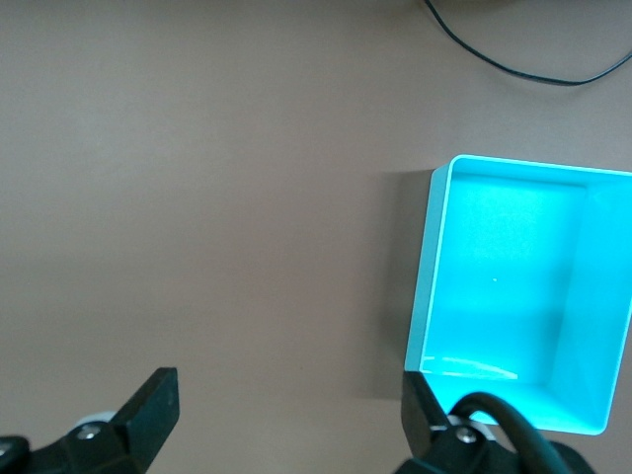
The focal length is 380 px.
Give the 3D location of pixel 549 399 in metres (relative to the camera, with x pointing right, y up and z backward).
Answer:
(0.329, -0.229, -0.539)

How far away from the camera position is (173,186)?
531mm

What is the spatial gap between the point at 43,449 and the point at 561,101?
0.63m

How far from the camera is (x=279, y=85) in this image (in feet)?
1.68

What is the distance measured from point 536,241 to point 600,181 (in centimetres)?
10.8

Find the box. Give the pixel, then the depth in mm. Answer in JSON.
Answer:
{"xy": [428, 286], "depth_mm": 463}

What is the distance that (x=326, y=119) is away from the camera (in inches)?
20.43

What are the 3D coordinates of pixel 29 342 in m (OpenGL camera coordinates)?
(-0.428, -0.153, -0.560)

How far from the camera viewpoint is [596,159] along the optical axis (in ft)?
1.73

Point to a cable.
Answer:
[521, 74]

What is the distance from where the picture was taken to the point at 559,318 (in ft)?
1.81

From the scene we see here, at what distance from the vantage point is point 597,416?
0.48 metres

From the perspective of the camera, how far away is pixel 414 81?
0.51 m

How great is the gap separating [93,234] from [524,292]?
62.4 cm

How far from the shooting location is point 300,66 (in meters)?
0.51

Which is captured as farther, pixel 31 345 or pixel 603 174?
pixel 31 345

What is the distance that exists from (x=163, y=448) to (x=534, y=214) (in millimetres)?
651

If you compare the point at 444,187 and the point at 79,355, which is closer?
the point at 444,187

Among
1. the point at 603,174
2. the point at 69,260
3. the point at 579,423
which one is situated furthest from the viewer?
the point at 69,260
